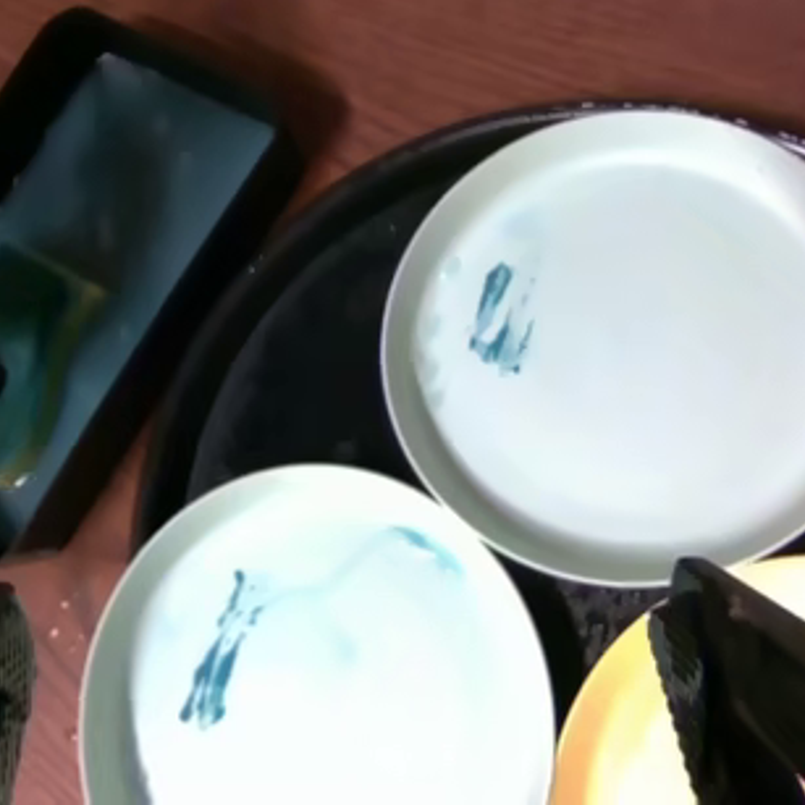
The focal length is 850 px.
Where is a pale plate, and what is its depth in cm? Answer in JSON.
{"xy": [315, 669], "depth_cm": 34.9}
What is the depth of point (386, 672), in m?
0.34
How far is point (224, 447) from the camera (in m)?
0.40
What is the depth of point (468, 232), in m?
0.37
